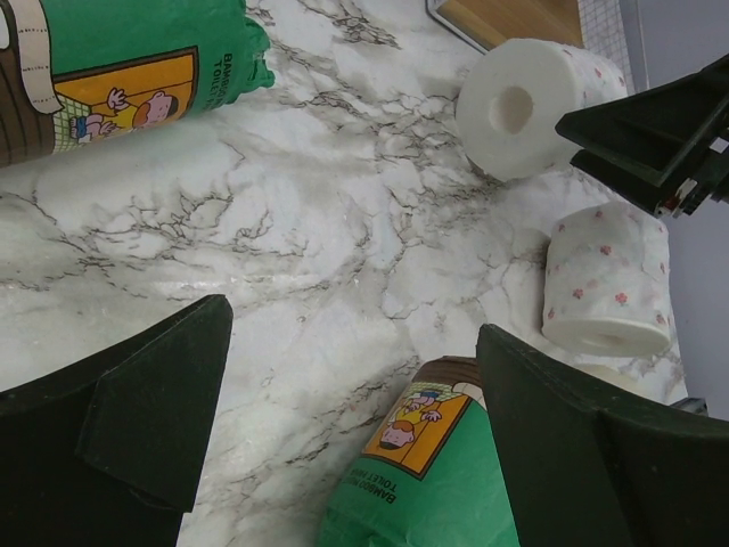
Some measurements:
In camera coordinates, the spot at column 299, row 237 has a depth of 28.8 centimeters.
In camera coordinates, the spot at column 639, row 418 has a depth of 7.5 centimeters.
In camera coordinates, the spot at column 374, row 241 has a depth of 32.7 centimeters.
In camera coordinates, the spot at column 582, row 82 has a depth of 32.5 centimeters.
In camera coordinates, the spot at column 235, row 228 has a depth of 26.2 centimeters.
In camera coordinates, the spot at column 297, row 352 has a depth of 27.5 centimeters.
